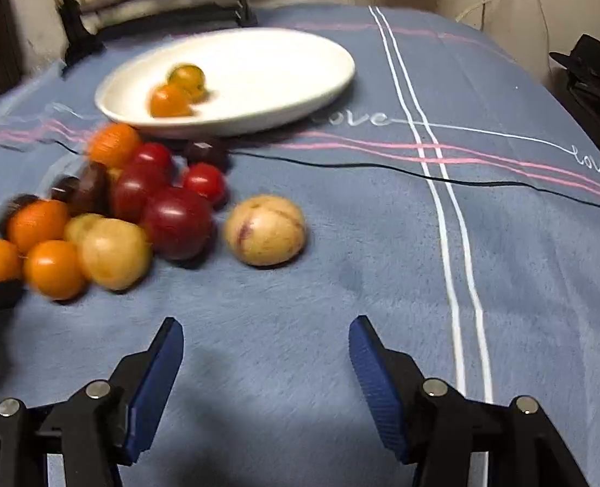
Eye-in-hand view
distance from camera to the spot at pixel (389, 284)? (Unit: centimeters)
16 cm
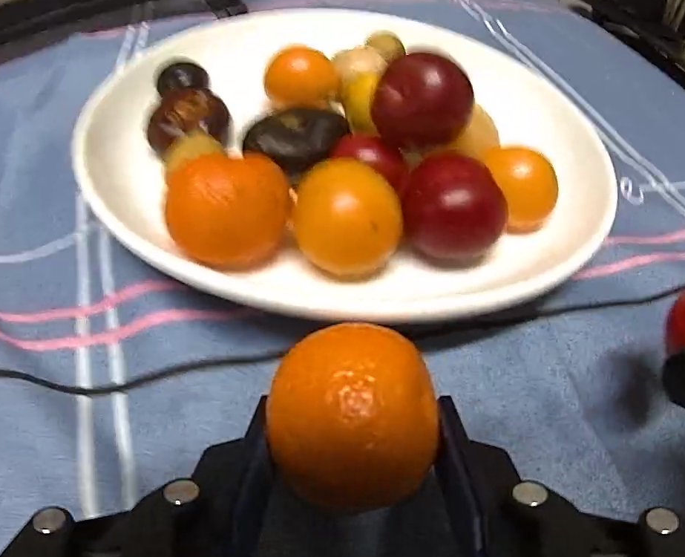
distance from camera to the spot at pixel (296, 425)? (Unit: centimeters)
9 cm
